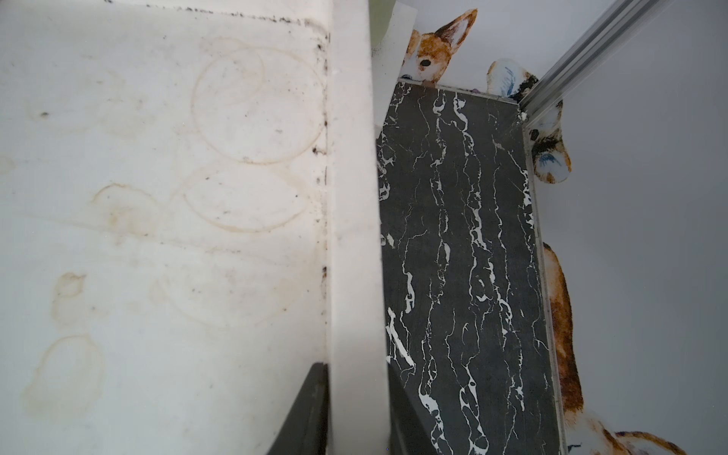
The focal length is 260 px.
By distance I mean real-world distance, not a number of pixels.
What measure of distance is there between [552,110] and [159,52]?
58.5 centimetres

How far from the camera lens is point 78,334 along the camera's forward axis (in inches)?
3.65

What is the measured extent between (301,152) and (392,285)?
0.267m

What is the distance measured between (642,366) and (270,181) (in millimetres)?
466

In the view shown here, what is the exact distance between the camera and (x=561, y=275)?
16.05 inches

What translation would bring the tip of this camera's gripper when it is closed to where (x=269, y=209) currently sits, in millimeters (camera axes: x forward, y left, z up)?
(15, 38, 62)

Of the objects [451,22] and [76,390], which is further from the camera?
[451,22]

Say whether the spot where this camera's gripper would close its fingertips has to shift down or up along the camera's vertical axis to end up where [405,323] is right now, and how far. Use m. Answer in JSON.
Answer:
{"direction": "down", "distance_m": 0.057}

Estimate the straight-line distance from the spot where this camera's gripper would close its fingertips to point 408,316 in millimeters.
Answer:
266

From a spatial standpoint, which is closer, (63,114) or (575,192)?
(63,114)

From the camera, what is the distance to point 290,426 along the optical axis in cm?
6.8

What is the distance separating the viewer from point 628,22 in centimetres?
35.7

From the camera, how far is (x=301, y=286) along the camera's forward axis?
10.6cm

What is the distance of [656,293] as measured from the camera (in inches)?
12.11

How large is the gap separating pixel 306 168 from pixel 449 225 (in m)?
0.320

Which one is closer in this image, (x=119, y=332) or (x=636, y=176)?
(x=119, y=332)

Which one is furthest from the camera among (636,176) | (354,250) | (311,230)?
(636,176)

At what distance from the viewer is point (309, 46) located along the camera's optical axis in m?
0.131

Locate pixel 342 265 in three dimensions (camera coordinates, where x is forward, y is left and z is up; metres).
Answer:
(0.079, 0.004, -0.008)

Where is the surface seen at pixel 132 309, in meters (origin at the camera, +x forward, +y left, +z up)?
(0.097, 0.084, -0.025)

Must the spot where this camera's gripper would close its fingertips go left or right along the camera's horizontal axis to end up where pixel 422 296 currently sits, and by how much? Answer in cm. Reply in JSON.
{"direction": "right", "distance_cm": 9.1}

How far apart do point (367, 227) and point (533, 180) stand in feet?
1.572

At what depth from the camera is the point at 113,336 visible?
0.094 m

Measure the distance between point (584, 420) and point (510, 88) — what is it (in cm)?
52.2

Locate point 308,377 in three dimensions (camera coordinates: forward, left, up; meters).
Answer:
(0.085, 0.016, -0.043)

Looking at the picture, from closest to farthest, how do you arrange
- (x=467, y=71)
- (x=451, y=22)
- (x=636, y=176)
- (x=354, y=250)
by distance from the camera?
1. (x=354, y=250)
2. (x=636, y=176)
3. (x=451, y=22)
4. (x=467, y=71)

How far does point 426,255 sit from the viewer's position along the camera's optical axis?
0.373 meters
